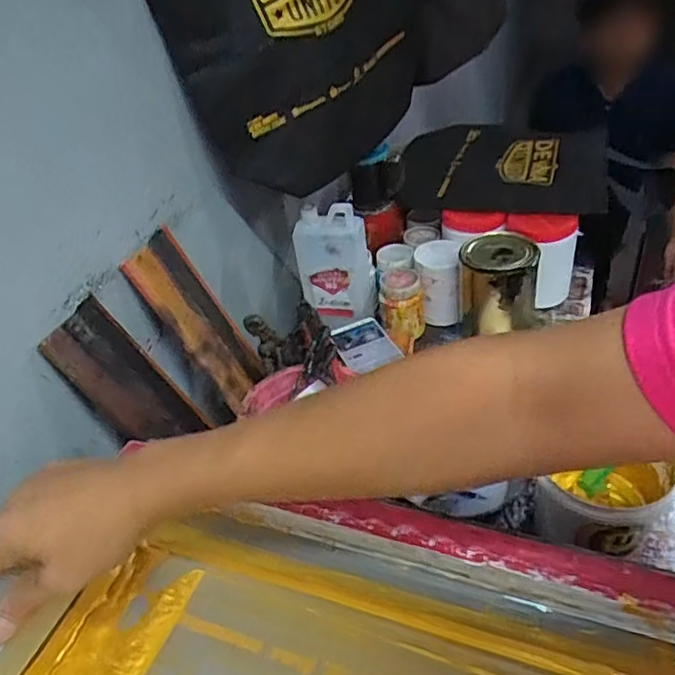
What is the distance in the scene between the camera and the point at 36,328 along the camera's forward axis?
0.596 m

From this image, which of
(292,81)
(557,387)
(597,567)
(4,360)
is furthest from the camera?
(292,81)

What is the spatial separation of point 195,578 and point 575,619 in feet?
0.932

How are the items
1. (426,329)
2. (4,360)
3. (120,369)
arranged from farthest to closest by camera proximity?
(426,329) > (120,369) > (4,360)

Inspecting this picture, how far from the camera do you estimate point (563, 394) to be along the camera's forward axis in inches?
10.89

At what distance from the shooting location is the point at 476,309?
2.982ft

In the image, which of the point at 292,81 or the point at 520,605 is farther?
the point at 292,81

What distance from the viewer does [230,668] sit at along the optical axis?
1.358 feet

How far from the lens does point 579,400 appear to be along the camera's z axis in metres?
0.271

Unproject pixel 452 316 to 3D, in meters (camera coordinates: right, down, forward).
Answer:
(0.180, -0.032, 0.926)

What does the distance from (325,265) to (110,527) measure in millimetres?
566

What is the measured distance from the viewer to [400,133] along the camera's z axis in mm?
1126

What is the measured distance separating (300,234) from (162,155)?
0.691ft

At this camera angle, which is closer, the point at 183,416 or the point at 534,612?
the point at 534,612

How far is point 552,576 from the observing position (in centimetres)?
41.4

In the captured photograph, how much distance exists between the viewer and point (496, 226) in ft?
2.943

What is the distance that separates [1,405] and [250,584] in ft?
0.987

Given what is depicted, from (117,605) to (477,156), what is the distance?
915 millimetres

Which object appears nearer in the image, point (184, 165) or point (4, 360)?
point (4, 360)

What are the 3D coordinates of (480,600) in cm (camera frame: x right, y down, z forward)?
(10.5, 19.3, 43.5)

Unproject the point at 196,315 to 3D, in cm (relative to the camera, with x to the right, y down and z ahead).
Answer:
(-17.6, -2.8, 74.3)

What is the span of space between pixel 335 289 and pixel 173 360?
0.857ft

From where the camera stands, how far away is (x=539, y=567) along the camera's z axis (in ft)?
1.375
